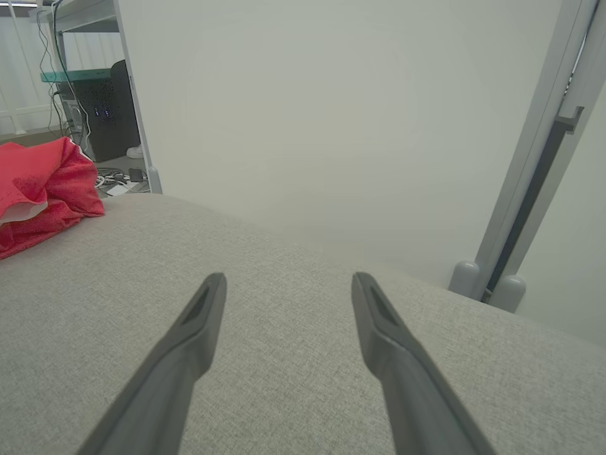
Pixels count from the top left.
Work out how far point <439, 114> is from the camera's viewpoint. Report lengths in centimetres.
51.6 centimetres

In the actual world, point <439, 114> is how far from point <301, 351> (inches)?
18.0 inches

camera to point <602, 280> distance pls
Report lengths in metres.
0.466 metres

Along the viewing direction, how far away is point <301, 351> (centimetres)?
20.7 centimetres

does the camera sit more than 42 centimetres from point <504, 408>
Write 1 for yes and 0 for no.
0

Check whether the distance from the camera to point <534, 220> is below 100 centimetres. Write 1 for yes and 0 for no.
1

